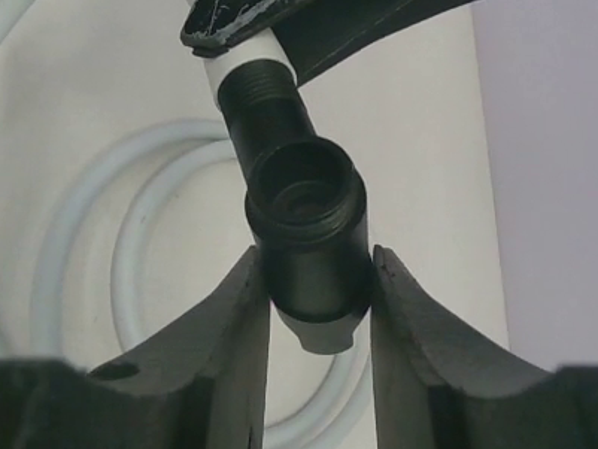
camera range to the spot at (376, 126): 563 millimetres
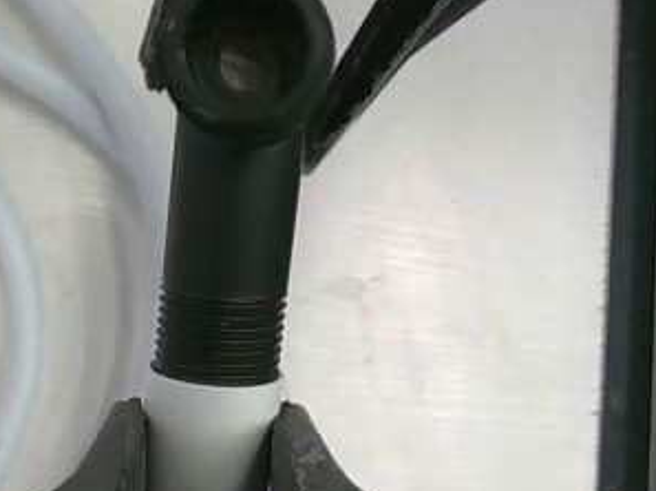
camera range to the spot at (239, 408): 132 millimetres
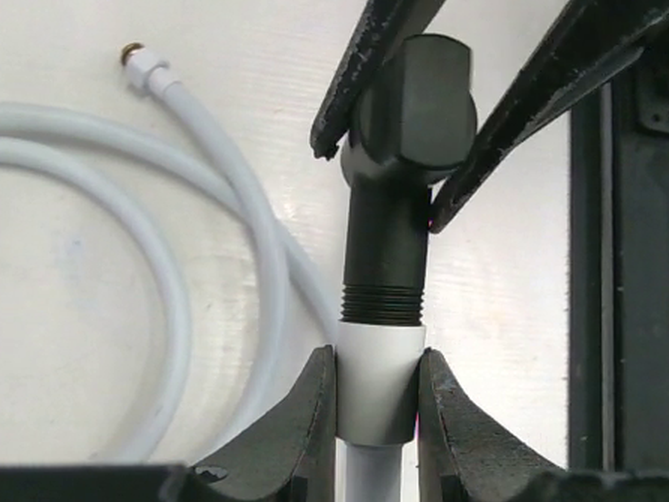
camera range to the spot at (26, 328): 325 millimetres
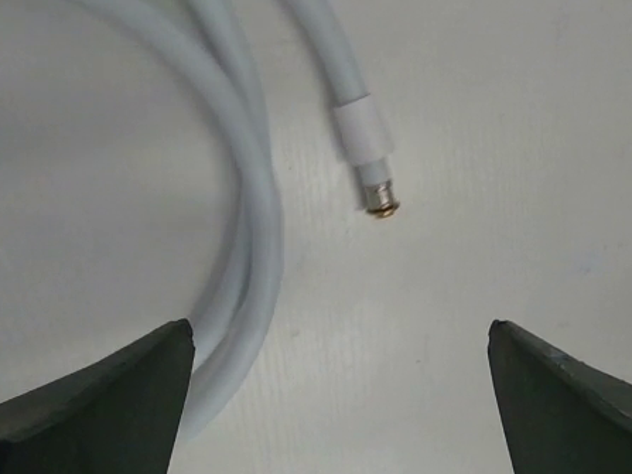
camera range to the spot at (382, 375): 301 millimetres
